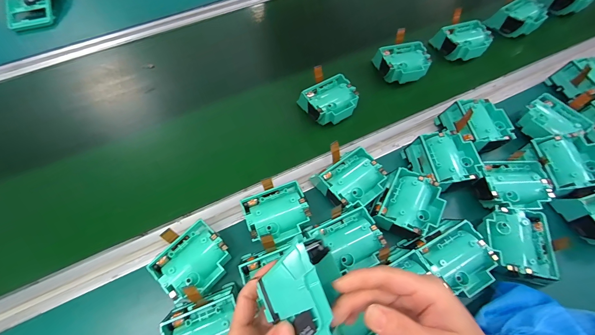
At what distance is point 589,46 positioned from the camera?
1.672 ft

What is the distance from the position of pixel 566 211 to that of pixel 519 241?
3.97 inches

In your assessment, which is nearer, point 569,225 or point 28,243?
point 569,225

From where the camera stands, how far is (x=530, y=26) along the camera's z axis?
50.9cm

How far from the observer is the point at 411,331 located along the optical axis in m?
0.177

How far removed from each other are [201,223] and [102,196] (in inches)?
18.93

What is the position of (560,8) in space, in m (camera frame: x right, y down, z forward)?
(0.526, -0.317, 0.558)

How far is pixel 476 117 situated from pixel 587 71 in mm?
203

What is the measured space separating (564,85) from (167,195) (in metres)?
0.860

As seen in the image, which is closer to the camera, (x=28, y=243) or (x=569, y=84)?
(x=569, y=84)

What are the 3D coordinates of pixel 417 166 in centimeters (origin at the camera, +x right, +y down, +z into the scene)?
(16.4, -0.2, 38.1)

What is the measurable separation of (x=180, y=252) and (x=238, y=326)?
13.0cm

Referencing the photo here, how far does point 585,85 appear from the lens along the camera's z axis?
428 millimetres

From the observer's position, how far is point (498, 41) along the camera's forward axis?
551 mm

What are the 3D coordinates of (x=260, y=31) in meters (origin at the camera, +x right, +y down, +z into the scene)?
(-0.086, -0.320, 0.659)

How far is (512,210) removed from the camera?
325mm

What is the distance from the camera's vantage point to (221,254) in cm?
31.1

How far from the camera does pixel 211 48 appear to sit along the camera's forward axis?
2.247 feet

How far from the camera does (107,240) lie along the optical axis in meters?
0.646

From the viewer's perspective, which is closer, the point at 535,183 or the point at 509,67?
the point at 535,183

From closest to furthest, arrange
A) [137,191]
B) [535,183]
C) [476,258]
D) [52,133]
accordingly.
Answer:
[476,258] < [535,183] < [52,133] < [137,191]

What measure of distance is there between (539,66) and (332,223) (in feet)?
1.642

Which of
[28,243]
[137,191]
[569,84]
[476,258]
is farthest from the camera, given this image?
[137,191]
